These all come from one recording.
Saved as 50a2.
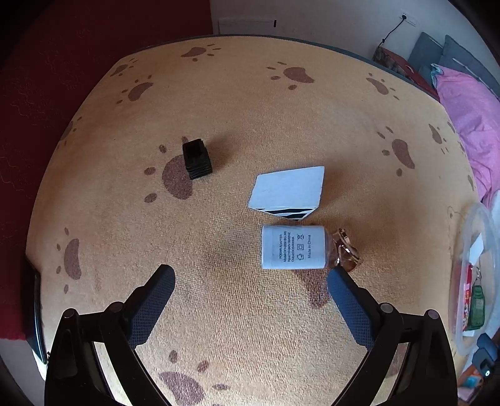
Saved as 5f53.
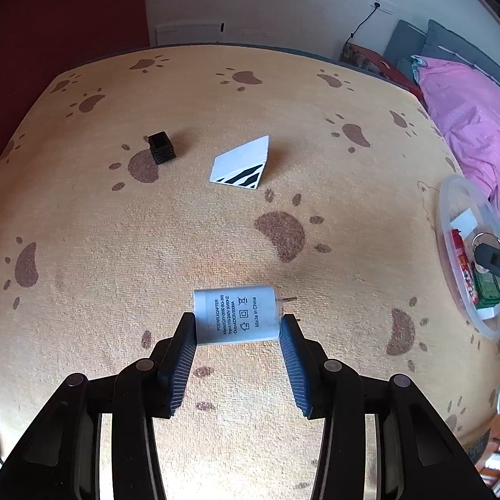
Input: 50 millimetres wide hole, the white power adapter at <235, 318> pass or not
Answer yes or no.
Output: yes
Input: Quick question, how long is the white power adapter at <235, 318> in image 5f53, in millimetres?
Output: It's 45 millimetres long.
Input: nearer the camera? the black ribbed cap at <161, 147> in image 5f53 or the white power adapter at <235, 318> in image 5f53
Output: It looks like the white power adapter is nearer.
